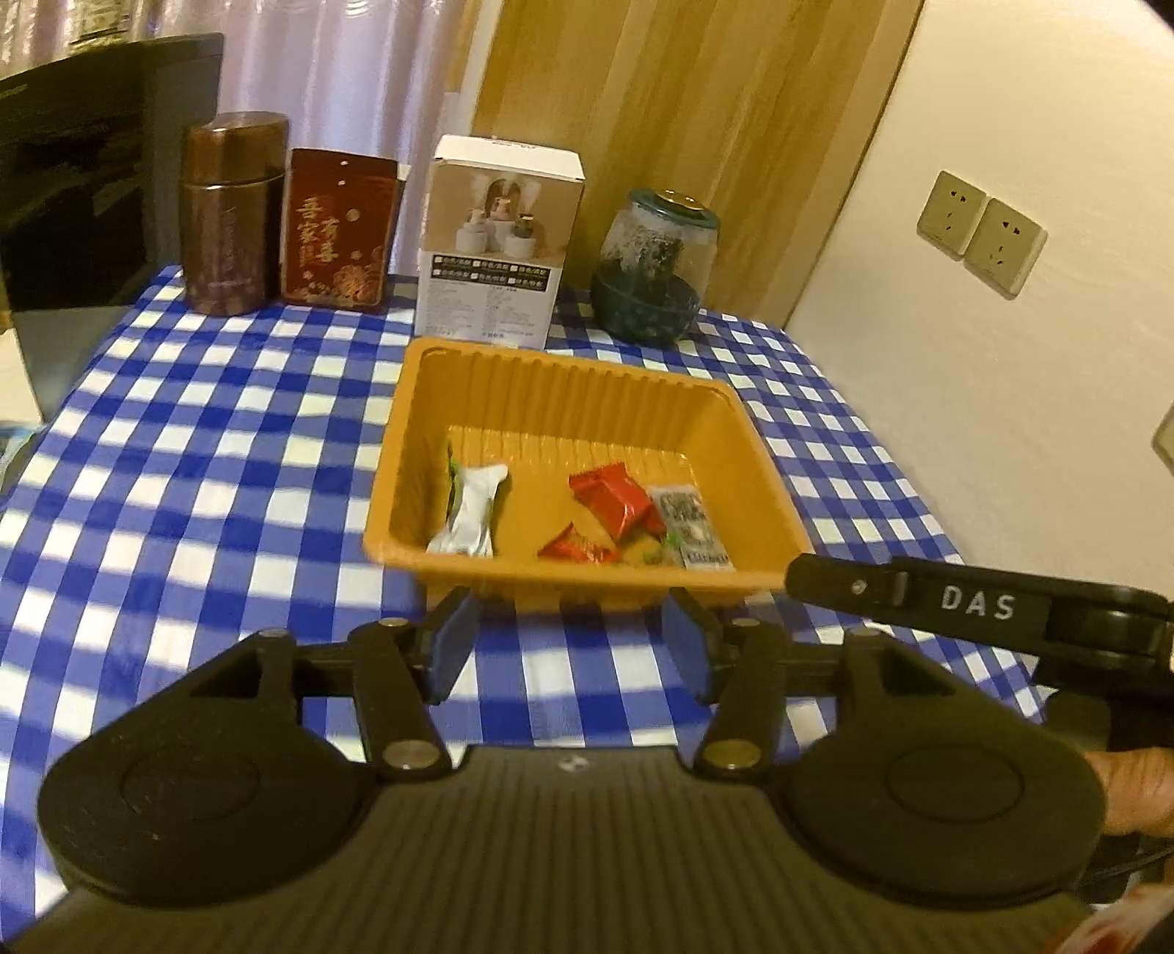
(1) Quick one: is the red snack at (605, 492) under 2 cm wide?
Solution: No
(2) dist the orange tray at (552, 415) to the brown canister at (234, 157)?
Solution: 37.9 cm
